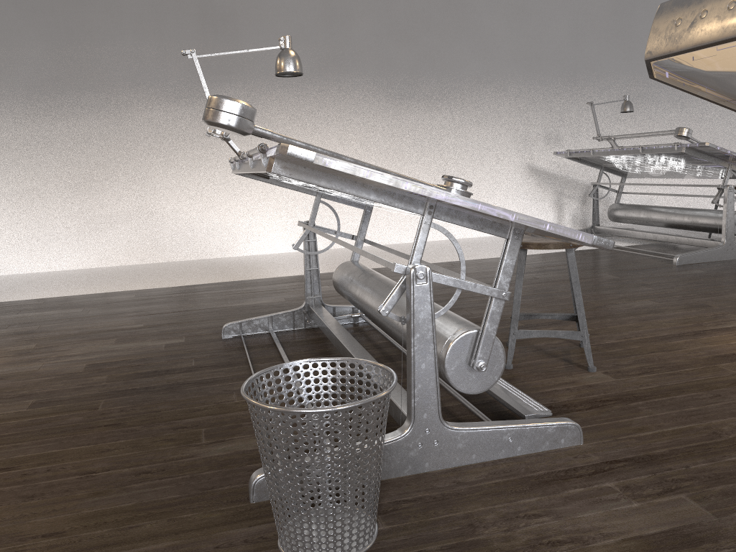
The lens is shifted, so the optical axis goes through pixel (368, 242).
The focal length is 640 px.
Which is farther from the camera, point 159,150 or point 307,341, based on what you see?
point 159,150

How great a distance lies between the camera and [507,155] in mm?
7249

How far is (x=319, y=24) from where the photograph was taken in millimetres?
6543

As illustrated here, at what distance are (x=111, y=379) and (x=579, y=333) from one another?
6.45ft

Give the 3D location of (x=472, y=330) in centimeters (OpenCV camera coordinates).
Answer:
(31, 26, 187)

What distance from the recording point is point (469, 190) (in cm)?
717

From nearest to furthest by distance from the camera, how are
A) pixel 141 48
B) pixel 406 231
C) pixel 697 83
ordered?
1. pixel 697 83
2. pixel 141 48
3. pixel 406 231

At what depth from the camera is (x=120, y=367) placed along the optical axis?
2.88 metres

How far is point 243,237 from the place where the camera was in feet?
21.5

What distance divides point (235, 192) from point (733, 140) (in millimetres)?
6220

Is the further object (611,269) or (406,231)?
(406,231)

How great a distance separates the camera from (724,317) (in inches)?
129

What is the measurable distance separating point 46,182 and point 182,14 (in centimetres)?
207

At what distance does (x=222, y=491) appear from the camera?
67.3 inches

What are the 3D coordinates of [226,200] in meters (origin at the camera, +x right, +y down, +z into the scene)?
(-1.44, -0.43, 6.48)

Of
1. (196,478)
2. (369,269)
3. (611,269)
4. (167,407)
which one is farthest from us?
(611,269)

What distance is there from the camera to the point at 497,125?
7174mm

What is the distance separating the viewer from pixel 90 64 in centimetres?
602

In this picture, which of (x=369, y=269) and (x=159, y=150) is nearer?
(x=369, y=269)

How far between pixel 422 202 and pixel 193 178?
5.02 m

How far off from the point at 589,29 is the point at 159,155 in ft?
16.4

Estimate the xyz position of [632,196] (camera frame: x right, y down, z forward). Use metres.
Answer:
(3.22, -0.56, 7.74)

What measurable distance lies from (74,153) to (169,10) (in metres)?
1.65
